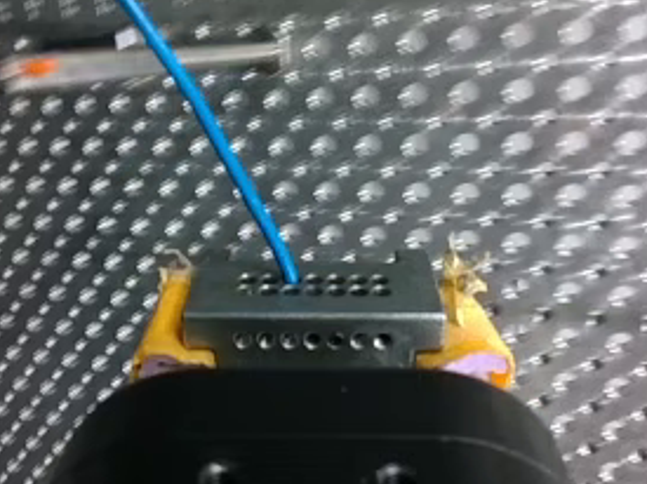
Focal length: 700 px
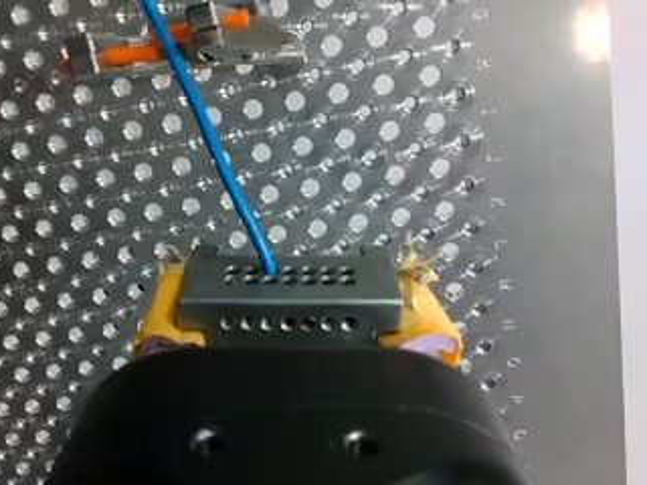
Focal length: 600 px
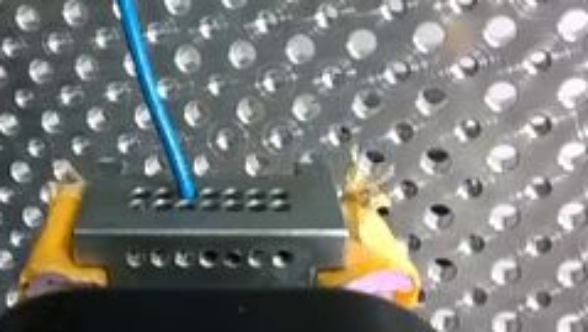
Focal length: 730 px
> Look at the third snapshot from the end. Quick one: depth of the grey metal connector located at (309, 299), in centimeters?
12.1 cm
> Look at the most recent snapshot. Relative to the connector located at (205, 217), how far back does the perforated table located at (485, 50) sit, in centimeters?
11.3 cm
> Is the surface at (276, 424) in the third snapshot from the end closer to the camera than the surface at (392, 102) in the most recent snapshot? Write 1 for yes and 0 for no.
1
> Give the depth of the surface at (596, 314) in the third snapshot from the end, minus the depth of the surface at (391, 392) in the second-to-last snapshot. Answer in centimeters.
20.5 cm
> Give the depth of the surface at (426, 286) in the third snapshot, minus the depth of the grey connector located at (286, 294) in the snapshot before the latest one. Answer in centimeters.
14.7 cm
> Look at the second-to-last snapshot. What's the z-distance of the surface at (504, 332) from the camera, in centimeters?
29.9 cm
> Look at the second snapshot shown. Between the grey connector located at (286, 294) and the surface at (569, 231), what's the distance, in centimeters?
20.3 cm
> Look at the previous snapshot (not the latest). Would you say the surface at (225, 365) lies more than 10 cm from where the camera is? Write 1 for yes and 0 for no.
0
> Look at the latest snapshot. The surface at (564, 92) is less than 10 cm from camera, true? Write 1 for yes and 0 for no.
0
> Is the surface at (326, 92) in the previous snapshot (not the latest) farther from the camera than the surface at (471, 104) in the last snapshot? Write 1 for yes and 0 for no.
1
